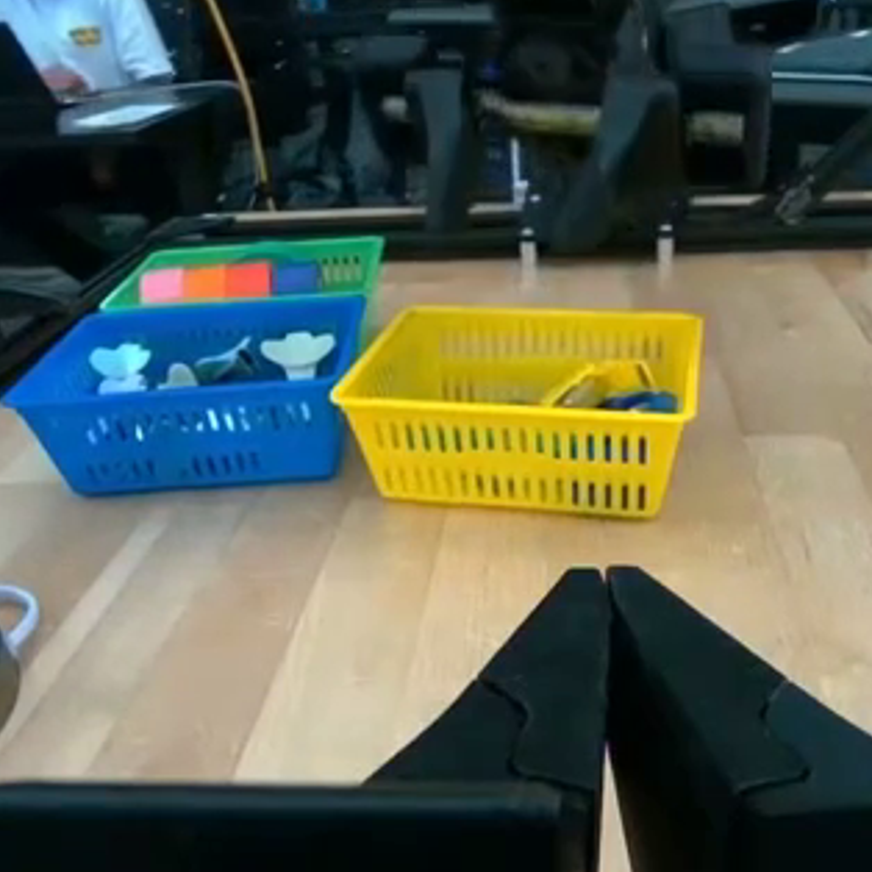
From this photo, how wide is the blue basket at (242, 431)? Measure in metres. 0.139m
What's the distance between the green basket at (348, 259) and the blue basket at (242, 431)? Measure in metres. 0.212m
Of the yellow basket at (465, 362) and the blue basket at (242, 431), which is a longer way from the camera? the yellow basket
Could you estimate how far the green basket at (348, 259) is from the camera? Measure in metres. 0.584m
